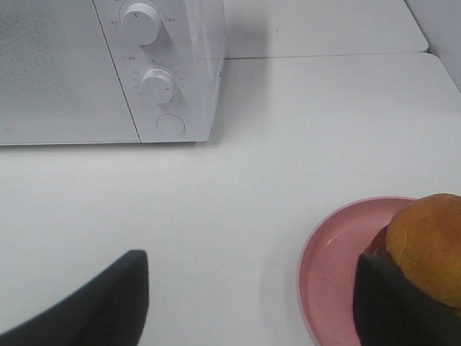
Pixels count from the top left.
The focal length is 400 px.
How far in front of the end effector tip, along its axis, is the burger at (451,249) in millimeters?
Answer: 145
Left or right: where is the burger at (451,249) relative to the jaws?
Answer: right
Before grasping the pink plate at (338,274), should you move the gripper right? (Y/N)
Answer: Y
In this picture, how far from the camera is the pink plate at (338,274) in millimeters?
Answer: 377
